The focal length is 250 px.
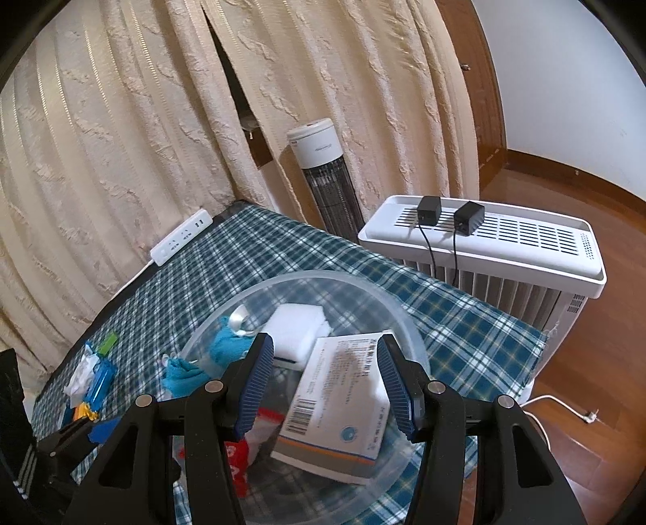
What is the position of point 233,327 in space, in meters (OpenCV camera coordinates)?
(-0.081, 0.048, 0.211)

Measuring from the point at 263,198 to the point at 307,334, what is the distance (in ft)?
1.605

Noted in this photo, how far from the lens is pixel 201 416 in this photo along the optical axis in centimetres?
6.0

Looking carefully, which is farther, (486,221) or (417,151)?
(417,151)

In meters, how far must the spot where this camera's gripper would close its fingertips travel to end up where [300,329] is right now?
0.068

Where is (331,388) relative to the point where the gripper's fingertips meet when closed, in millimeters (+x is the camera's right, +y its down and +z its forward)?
(4, 37, 20)

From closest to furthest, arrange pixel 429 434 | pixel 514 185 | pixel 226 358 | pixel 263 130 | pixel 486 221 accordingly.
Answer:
pixel 429 434 < pixel 226 358 < pixel 486 221 < pixel 263 130 < pixel 514 185

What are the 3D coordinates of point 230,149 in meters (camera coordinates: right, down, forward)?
(-0.214, -0.285, 0.493)

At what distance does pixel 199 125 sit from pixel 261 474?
26.19 inches

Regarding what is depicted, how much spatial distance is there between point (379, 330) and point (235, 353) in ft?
0.400

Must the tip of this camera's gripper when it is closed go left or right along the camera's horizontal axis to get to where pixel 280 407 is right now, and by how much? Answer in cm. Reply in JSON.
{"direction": "left", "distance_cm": 3.5}

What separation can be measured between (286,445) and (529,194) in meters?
2.146

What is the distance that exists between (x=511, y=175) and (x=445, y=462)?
7.942 ft

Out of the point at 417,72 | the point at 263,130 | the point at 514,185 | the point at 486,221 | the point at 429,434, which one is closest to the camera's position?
the point at 429,434

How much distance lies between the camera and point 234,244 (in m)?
0.425

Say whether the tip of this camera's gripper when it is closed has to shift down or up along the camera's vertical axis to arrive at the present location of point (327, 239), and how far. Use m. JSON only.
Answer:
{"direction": "up", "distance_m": 0.082}

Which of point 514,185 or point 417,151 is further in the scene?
point 514,185

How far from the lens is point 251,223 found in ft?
1.551

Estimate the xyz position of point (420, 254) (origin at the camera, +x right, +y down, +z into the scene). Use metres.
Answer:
(0.185, -0.038, 0.452)

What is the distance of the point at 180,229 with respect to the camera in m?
0.541

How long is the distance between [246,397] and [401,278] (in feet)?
0.613

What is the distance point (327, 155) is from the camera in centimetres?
54.2

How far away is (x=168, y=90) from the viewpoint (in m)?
0.388

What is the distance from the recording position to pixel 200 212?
0.563 m

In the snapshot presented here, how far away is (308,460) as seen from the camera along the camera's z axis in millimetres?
116

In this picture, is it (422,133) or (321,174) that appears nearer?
(321,174)

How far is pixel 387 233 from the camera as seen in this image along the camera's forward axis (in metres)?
0.514
